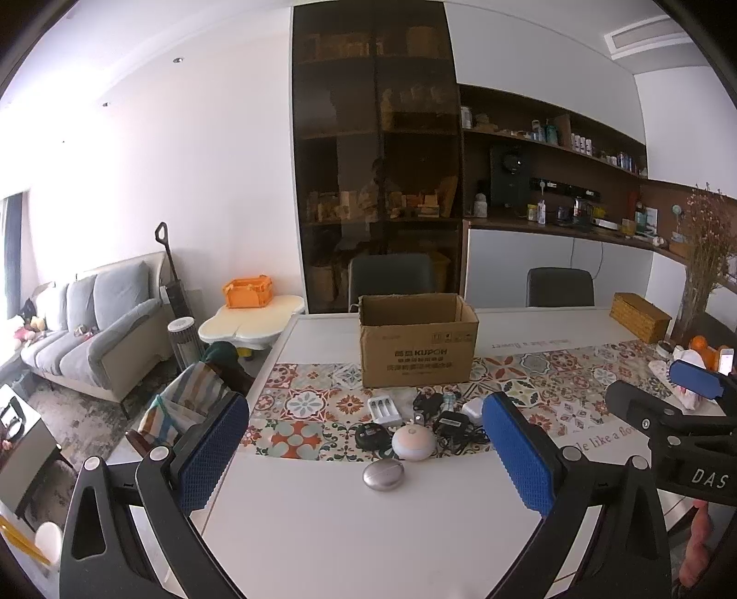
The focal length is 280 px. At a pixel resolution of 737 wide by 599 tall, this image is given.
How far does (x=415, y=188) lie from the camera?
1.409 metres

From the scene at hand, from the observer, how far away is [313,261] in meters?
1.494

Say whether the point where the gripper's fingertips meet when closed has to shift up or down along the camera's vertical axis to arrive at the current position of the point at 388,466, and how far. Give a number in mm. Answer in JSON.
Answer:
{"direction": "down", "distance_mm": 189}

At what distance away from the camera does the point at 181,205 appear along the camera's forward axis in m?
1.636

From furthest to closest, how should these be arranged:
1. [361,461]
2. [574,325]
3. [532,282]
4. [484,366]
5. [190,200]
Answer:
[190,200], [532,282], [574,325], [484,366], [361,461]

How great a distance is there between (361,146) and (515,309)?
1.035 metres

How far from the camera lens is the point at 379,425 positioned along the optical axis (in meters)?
0.455

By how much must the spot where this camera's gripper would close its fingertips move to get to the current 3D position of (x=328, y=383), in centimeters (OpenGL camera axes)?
(-8.0, -11.9, -47.6)

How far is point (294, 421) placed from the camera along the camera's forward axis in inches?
19.60

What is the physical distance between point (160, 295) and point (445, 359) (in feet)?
6.621

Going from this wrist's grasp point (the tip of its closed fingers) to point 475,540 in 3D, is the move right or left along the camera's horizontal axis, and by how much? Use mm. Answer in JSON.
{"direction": "right", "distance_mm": 144}

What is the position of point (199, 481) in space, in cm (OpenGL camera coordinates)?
(-5.1, -5.1, -6.4)

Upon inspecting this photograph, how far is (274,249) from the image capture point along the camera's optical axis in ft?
5.766

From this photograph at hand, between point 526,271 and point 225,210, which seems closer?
point 526,271

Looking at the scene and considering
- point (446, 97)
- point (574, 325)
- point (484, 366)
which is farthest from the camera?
point (446, 97)

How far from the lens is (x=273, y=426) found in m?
0.483

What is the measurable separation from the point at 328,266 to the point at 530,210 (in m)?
1.282

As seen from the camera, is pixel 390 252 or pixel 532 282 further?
pixel 390 252

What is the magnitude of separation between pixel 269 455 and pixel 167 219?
6.757 feet

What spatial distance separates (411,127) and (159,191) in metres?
1.846

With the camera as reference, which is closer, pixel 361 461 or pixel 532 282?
pixel 361 461

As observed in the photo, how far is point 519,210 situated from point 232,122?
6.423 ft

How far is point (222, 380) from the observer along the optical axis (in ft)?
1.977

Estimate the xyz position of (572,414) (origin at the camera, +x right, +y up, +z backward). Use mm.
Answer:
(419, -206, -434)

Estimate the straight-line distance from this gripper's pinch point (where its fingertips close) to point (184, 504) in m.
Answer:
0.094

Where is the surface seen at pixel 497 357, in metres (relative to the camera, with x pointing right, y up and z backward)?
(0.333, -0.112, -0.653)

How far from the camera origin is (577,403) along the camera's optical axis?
45.7 centimetres
